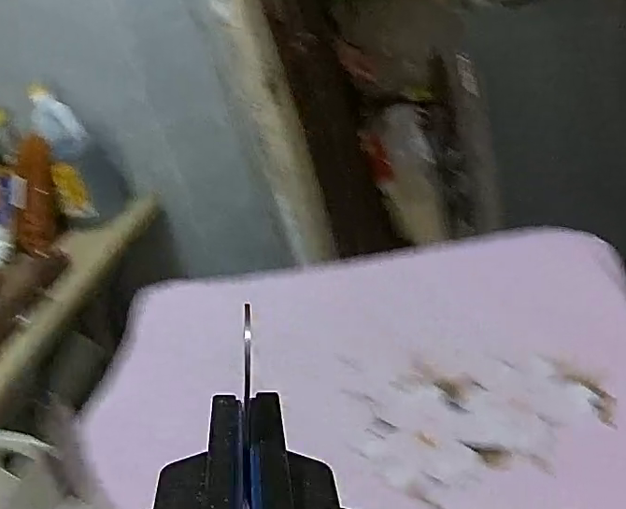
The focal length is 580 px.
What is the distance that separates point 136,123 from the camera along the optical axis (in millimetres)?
901

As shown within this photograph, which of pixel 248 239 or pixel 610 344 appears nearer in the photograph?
pixel 610 344

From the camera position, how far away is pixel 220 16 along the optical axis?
80.2cm

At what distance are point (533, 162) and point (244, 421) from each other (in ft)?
4.051

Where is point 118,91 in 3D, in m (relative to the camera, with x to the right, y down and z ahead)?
(-0.313, -0.269, 0.876)

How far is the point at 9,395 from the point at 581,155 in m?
1.195

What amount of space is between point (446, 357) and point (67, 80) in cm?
76.8

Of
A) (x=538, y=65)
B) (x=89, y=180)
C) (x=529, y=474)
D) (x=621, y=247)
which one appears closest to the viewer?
(x=529, y=474)

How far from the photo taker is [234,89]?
860mm

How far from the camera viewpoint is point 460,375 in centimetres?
42.3

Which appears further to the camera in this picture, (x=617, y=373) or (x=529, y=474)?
(x=617, y=373)

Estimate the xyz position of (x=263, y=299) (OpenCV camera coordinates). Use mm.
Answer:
(-49, 45, 571)

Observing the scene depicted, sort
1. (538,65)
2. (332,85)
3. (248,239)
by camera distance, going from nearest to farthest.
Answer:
1. (248,239)
2. (538,65)
3. (332,85)

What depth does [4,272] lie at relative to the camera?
77.5cm

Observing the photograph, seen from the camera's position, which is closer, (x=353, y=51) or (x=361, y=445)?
(x=361, y=445)

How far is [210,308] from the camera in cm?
57.7

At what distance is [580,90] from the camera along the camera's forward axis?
1.114 meters

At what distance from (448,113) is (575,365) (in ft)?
4.932

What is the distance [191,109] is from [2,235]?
15.13 inches

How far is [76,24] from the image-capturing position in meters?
0.820

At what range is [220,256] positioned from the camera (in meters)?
1.011

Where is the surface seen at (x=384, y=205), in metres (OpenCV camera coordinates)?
(0.235, -0.158, 1.869)

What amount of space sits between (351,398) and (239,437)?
1.126 ft
